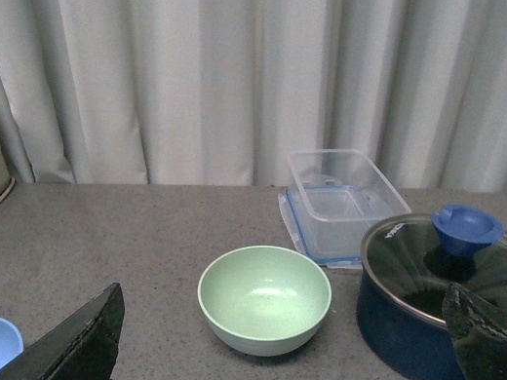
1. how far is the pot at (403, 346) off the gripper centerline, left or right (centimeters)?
13.6cm to the right or so.
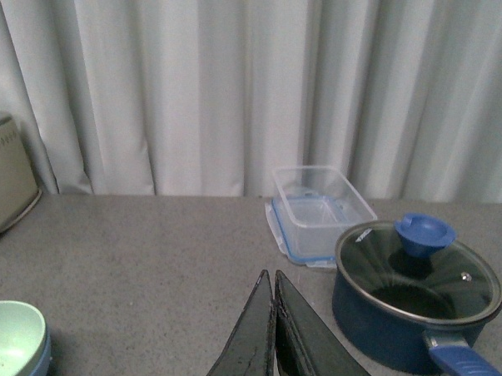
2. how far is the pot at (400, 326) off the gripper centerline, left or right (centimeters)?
15.4cm to the right or so.
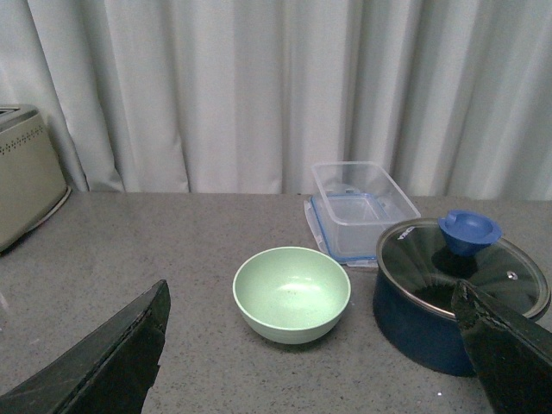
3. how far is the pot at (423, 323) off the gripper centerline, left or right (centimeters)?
13.7cm to the right or so.
